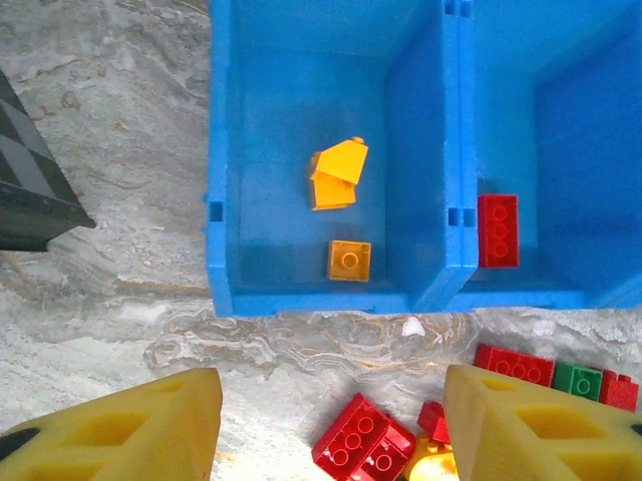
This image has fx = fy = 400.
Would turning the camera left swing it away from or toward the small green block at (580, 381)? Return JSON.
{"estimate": "away from"}
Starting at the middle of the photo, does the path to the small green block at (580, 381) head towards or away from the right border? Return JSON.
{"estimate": "towards"}
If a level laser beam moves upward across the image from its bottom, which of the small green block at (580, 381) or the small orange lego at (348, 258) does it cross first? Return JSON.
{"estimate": "the small green block"}
